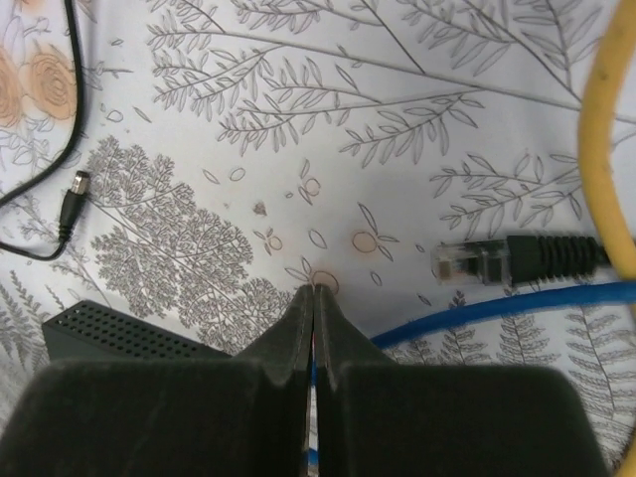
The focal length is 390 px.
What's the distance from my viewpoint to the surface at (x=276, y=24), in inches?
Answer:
about 4.7 in
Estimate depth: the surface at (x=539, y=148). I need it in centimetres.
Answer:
about 10.7 cm
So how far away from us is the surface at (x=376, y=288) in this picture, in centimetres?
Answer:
about 14.2 cm
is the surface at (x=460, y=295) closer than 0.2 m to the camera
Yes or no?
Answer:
yes
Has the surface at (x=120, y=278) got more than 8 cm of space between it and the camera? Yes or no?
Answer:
yes
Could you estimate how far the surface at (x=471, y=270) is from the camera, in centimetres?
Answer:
about 11.8 cm
